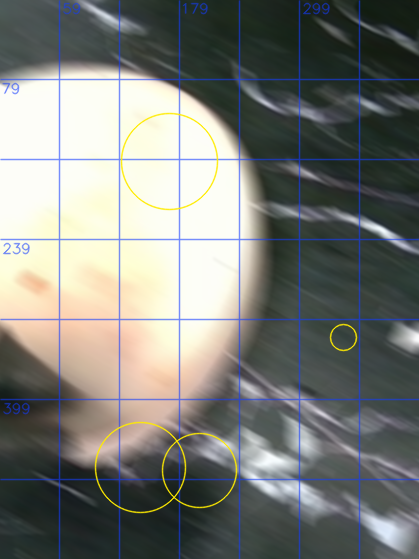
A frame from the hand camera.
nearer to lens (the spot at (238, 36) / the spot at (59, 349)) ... spot at (59, 349)
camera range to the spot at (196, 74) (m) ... 0.19
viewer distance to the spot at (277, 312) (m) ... 0.15
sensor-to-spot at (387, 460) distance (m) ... 0.14
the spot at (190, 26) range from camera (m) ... 0.19
